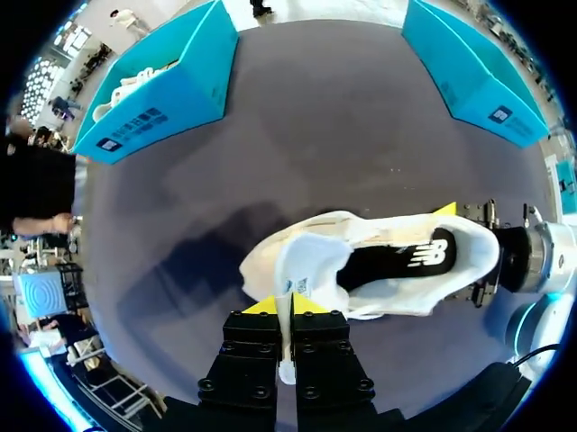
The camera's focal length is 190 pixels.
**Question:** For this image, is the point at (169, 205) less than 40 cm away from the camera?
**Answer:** Yes

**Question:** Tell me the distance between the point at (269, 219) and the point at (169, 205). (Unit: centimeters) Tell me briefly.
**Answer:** Roughly 17.9 cm.

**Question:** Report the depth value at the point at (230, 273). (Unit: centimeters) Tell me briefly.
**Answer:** About 25.2 cm from the camera.

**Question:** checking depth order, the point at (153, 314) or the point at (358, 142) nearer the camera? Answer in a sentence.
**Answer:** The point at (358, 142) is in front.

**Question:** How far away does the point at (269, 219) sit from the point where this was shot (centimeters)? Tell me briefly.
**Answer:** Close to 24.9 cm.

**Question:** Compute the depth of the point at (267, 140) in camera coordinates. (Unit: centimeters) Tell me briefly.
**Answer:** 25.7 cm from the camera.

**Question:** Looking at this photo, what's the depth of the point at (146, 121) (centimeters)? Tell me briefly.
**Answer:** About 22.4 cm from the camera.

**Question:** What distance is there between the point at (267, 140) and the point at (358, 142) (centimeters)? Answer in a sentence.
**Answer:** It comes to 12.9 cm.

